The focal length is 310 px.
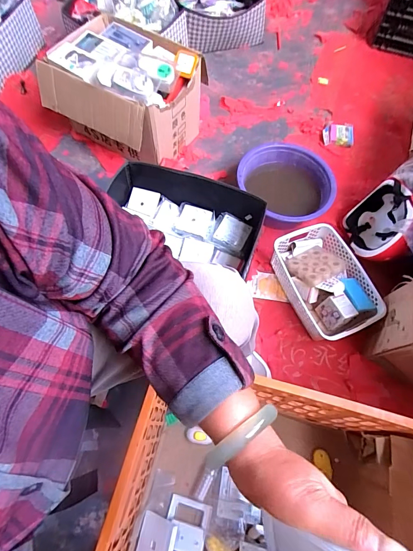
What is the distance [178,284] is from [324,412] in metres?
0.427

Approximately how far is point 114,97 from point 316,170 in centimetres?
63.2

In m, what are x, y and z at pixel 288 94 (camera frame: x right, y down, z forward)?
(0.327, -0.727, 1.251)

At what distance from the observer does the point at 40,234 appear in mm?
208

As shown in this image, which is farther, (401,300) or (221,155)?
(221,155)

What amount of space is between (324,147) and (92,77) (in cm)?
81.5

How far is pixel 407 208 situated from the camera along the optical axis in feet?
2.620

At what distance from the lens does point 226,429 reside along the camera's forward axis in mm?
252

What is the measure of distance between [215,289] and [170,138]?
31.21 inches

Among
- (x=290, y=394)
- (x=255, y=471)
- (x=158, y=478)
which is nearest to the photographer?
(x=255, y=471)

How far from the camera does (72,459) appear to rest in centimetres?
29.8

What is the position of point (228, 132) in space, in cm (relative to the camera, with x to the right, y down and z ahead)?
(8.4, -55.4, 120.1)

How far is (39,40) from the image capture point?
1.353 m

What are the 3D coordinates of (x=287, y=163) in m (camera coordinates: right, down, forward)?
(0.264, -0.365, 1.020)

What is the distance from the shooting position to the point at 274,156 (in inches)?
40.16

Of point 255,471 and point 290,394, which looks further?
point 290,394

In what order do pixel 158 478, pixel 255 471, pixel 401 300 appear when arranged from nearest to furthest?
pixel 255 471 < pixel 158 478 < pixel 401 300

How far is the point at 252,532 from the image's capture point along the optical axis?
61.2 centimetres

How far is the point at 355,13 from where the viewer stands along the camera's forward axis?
4.963ft

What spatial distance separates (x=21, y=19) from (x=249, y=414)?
5.976 feet

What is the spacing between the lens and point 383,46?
4.486 ft

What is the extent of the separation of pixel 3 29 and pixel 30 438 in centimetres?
177.5

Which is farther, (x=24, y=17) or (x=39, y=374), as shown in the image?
(x=24, y=17)
